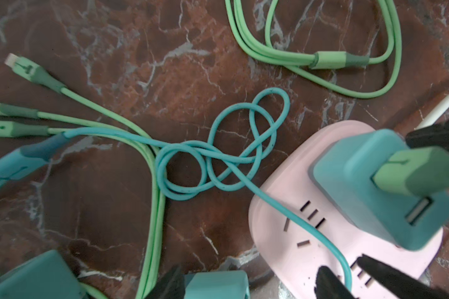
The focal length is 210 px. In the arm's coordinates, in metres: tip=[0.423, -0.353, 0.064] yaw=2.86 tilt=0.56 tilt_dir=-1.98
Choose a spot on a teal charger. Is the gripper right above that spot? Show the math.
Teal charger: pixel (404, 219)
Spot straight below the gripper: (242, 244)
Error right in the image ≈ 0.054 m
Error up in the image ≈ 0.027 m
Image right, in the arm's axes = (cos(yaw), sin(yaw)) = (cos(2.86), sin(2.86)) = (-0.961, 0.278)
Image up, in the arm's axes = (-sin(yaw), cos(yaw)) = (-0.278, -0.961)
Move = error right * image right + error up * image up = 0.054 * (-0.961, 0.278) + 0.027 * (-0.278, -0.961) = (-0.059, -0.011) m
Goal = tip + move = (0.423, -0.353) + (-0.059, -0.011) = (0.364, -0.364) m
Distance to move = sqrt((-0.059)^2 + (-0.011)^2) = 0.060 m
Lined up (within 0.02 m)? 0.060 >= 0.02, so no
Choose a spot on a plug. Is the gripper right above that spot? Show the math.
Plug: pixel (25, 67)
Spot straight below the gripper: (242, 244)
Error right in the image ≈ -0.136 m
Error up in the image ≈ 0.108 m
Image right, in the arm's axes = (cos(yaw), sin(yaw)) = (cos(2.86), sin(2.86)) = (-0.961, 0.278)
Image up, in the arm's axes = (-sin(yaw), cos(yaw)) = (-0.278, -0.961)
Move = error right * image right + error up * image up = -0.136 * (-0.961, 0.278) + 0.108 * (-0.278, -0.961) = (0.101, -0.142) m
Goal = tip + move = (0.423, -0.353) + (0.101, -0.142) = (0.524, -0.495) m
Distance to move = sqrt(0.101^2 + (-0.142)^2) = 0.174 m
Lined up (within 0.02 m)? 0.174 >= 0.02, so no
